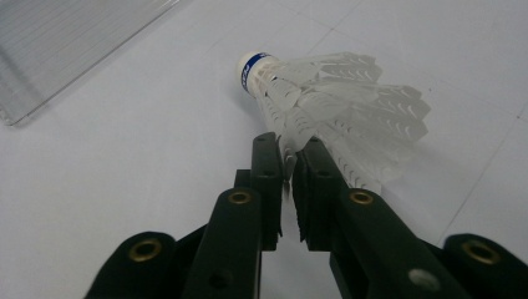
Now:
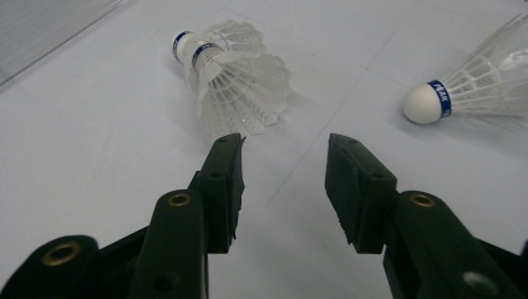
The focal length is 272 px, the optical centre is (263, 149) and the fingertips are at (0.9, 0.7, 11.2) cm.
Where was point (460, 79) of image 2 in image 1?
out of view
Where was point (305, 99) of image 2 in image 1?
[428, 156]
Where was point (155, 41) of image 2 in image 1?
[213, 58]
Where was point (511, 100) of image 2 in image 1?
out of view
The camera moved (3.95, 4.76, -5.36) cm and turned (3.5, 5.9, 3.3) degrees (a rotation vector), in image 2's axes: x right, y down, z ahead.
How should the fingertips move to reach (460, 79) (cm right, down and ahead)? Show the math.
Match in image 1: out of view, so can't triangulate
Estimated depth ≈ 16.4 cm
Right of the camera = (x − centre x) × depth / focal length = (460 − 263) × 16.4 / 272 = 11.9 cm
Down from the camera = (y − centre y) × depth / focal length = (79 − 149) × 16.4 / 272 = -4.2 cm
Offset = (right, down, depth) − fingertips = (11.9, -4.2, 16.4) − (0.9, 0.7, 11.2) = (11.0, -4.9, 5.2) cm
Between the fingers? no
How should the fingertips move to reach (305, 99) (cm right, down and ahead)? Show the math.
Match in image 1: (428, 156)
Lens distortion: small
Without the rotation = (428, 156) rotated by (-3.5, -5.9, -3.3) degrees = (393, 164)
Disparity in x = 393 − 305 = 88 px
Pixels from centre = 393 − 263 = 130 px
Depth = (focal length × move right − pixels from centre × move ahead) / disparity = (272 × 3.95 − 130 × (-5.36)) / 88 = (1074.4 − (-696.8)) / 88 = 1771.2 / 88 = 20.1 cm
Right of the camera = (x − centre x) × depth / focal length = (305 − 263) × 20.1 / 272 = 3.1 cm
Down from the camera = (y − centre y) × depth / focal length = (99 − 149) × 20.1 / 272 = -3.7 cm
Offset = (right, down, depth) − fingertips = (3.1, -3.7, 20.1) − (0.9, 0.7, 11.2) = (2.2, -4.4, 8.9) cm
Between the fingers? no
